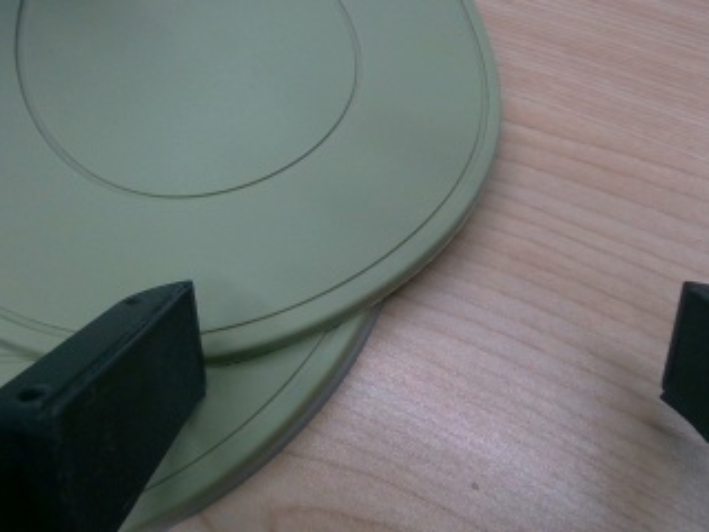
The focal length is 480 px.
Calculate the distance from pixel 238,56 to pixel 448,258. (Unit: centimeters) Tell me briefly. Close to 8 cm.
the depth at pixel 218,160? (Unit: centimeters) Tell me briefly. It's 11 cm away.
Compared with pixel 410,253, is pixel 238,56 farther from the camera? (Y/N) Y
